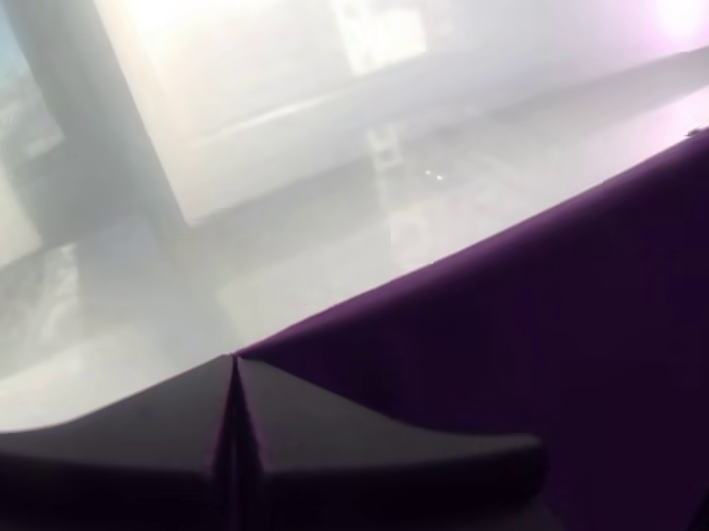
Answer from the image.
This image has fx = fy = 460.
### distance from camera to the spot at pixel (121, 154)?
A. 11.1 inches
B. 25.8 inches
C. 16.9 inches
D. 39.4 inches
C

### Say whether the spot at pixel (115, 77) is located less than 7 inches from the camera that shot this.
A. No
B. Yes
A

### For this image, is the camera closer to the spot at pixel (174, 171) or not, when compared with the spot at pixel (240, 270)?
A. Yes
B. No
A

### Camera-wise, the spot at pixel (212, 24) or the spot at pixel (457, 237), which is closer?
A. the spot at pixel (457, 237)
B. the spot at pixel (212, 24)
B

